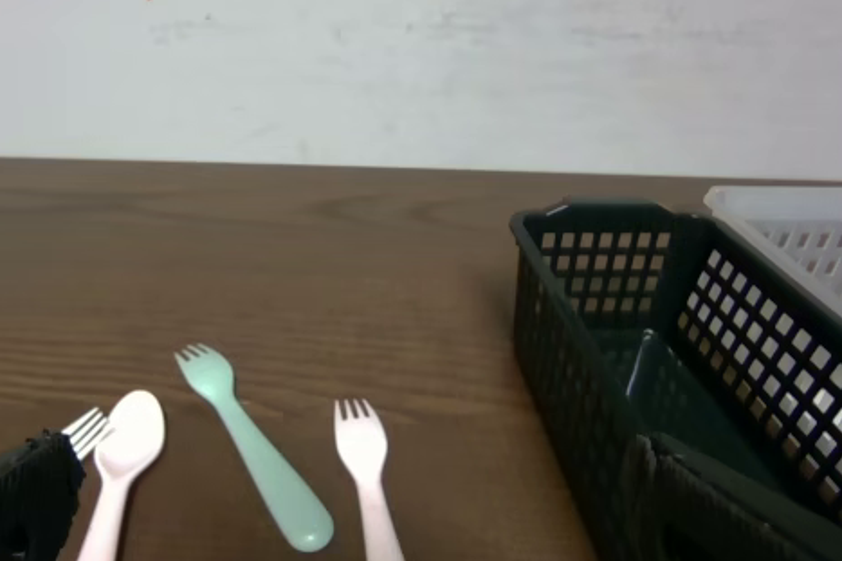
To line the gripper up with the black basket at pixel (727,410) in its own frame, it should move 0.211m to the right and 0.144m down.
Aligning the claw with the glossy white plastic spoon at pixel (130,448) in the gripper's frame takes 0.108m to the left and 0.144m down.
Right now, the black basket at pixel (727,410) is 0.313m from the gripper tips.
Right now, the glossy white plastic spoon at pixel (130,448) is 0.235m from the gripper tips.
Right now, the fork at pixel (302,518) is 0.191m from the gripper tips.
